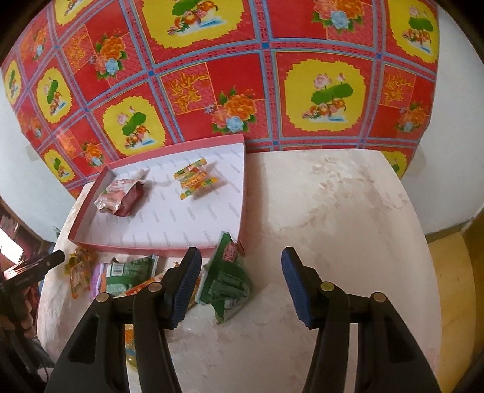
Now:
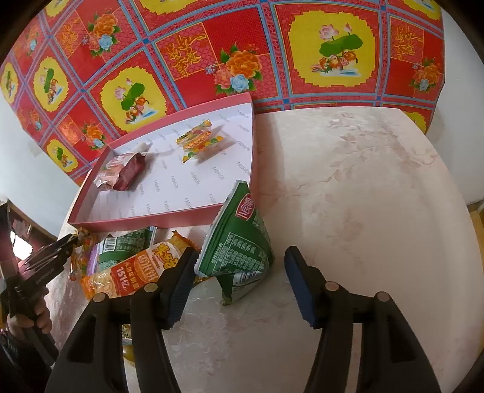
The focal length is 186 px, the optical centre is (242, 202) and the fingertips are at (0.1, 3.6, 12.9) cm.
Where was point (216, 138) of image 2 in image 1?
[211, 179]
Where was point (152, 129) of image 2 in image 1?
[150, 157]
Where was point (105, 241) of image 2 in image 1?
[112, 266]
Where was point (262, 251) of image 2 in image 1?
[245, 284]
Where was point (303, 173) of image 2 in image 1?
[284, 218]
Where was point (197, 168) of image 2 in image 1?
[193, 204]
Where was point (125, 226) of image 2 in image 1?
[126, 251]
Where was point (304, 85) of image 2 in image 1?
[293, 129]
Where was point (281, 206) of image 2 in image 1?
[264, 246]
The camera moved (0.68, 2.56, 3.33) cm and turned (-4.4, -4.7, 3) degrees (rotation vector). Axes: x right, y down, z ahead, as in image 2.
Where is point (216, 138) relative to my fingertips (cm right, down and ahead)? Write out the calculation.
Match in image 1: (211, 179)
Lens distortion: too large to triangulate
Estimated depth ≈ 19.4 cm
Right of the camera ≈ -2.8 cm
Down from the camera ≈ -7.1 cm
Offset = (right, down, depth) - fingertips = (-2.8, -7.1, 19.4) - (0.1, 3.6, 12.9) = (-2.9, -10.7, 6.5) cm
Between the fingers? no
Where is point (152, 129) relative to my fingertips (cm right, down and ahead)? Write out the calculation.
Match in image 1: (150, 157)
Lens distortion: too large to triangulate
Estimated depth ≈ 26.4 cm
Right of the camera ≈ -14.9 cm
Down from the camera ≈ -12.1 cm
Offset = (right, down, depth) - fingertips = (-14.9, -12.1, 26.4) - (0.1, 3.6, 12.9) = (-15.0, -15.7, 13.5) cm
Between the fingers? no
